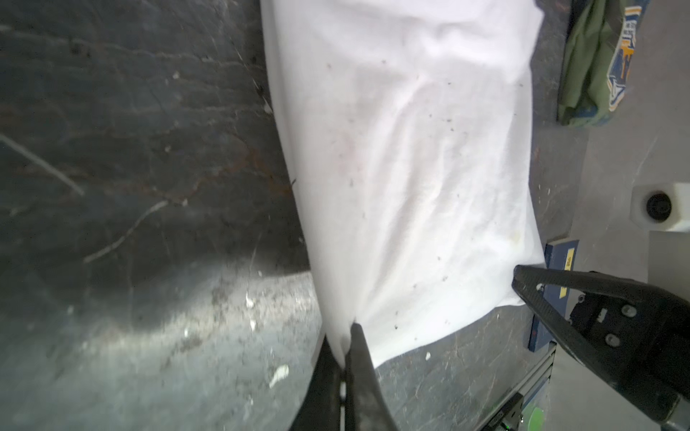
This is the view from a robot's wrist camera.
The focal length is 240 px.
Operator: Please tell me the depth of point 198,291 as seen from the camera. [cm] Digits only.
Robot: 11.1
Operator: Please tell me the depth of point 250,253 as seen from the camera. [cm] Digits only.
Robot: 12.2
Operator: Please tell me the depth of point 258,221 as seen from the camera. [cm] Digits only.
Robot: 12.2
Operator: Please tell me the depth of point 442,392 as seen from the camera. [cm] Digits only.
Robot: 25.5
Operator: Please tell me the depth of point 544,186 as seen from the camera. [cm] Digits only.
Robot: 35.4
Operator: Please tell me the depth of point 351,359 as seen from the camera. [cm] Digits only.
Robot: 7.6
